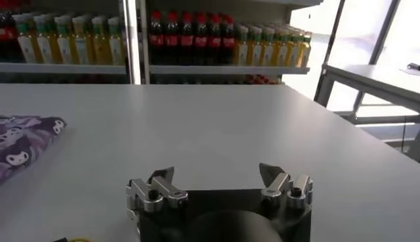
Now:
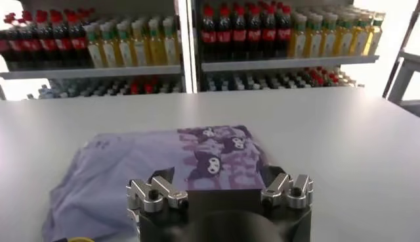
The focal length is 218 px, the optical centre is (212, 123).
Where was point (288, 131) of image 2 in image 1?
[214, 117]
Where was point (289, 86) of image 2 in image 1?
hidden
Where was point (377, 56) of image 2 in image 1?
[308, 68]
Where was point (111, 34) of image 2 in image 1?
[47, 27]
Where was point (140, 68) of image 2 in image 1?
[81, 66]
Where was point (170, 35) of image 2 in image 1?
[115, 34]
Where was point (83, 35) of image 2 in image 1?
[11, 25]
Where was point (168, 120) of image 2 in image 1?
[96, 105]
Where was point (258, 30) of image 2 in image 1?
[205, 37]
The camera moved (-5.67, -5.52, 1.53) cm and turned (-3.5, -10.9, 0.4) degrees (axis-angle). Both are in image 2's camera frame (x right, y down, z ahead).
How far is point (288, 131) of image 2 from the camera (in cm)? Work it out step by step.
Same point in image 1: (214, 117)
Lens distortion: small
Corrected for the turn = (214, 117) rotated by (3.5, 10.9, -0.4) degrees = (256, 103)
Parallax in x = 256 − 288 = -32 px
Pixels from centre = 256 − 212 = 44 px
Depth = (focal length × move right − pixels from centre × move ahead) ÷ parallax = (218 × (-5.67) − 44 × 1.53) ÷ (-32) = (-1236.06 − 67.32) ÷ (-32) = -1303.38 ÷ (-32) = 40.7 cm
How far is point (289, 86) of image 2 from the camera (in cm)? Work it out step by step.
Same point in image 1: hidden, so can't triangulate
Depth by eye ≈ 118.2 cm
